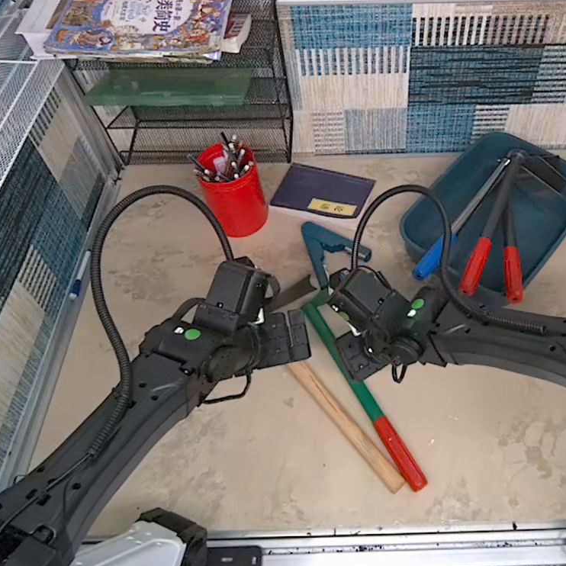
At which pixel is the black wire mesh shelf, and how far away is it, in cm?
(267, 102), 97.7 cm
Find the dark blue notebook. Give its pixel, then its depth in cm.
(310, 195), 115.8 cm
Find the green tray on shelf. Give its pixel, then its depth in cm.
(238, 82), 103.7 cm
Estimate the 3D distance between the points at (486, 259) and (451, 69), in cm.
38.9
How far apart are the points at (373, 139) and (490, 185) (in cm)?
28.7
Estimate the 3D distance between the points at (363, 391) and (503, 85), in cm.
64.9
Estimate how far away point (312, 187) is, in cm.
119.0
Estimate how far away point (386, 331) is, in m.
0.686
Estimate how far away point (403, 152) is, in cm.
126.7
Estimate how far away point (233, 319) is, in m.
0.629
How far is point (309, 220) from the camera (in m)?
1.110
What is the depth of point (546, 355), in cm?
53.5
